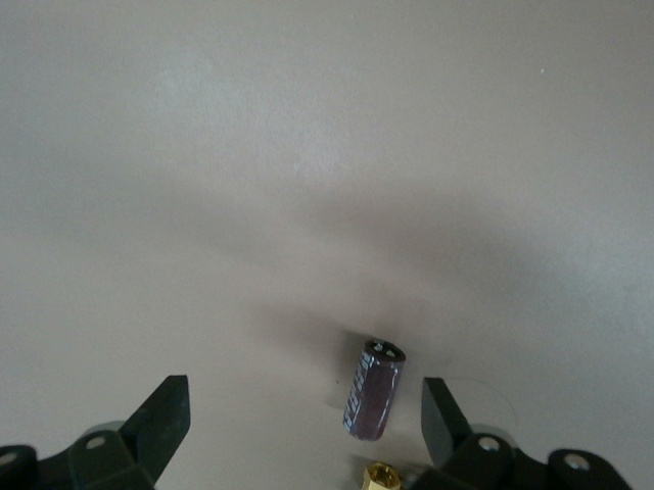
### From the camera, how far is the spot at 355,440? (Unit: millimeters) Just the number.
301

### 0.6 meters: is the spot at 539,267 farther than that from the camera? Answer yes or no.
No

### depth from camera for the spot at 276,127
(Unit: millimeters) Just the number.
267

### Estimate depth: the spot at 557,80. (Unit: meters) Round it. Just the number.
0.25

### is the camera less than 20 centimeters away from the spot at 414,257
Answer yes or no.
No

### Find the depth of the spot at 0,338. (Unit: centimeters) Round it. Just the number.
31

